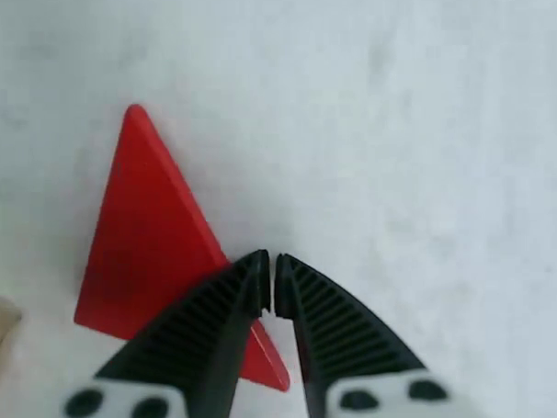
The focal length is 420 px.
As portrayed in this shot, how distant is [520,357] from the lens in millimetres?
130

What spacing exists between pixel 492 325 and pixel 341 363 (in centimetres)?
6.5

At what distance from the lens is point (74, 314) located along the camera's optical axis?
12.3cm

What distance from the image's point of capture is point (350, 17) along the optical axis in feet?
0.324

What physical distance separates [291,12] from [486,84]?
5.1cm

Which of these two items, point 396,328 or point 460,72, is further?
point 396,328

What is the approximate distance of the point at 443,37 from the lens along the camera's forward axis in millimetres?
99

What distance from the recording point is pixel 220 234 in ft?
0.394

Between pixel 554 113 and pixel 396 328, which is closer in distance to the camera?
pixel 554 113

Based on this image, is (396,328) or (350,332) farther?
(396,328)

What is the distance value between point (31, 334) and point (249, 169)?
0.092 m

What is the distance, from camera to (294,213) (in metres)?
0.117

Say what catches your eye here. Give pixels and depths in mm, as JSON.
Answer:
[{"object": "red triangle", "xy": [148, 233], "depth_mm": 111}]

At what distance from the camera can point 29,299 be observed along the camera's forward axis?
13.2 centimetres

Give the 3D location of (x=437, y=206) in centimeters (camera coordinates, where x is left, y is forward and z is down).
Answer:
(-4.3, 11.4, -0.1)

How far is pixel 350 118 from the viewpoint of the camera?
10.7 centimetres

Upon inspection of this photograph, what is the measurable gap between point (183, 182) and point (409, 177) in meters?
0.061

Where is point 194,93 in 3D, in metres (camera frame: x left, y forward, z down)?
(0.022, 0.107, -0.030)
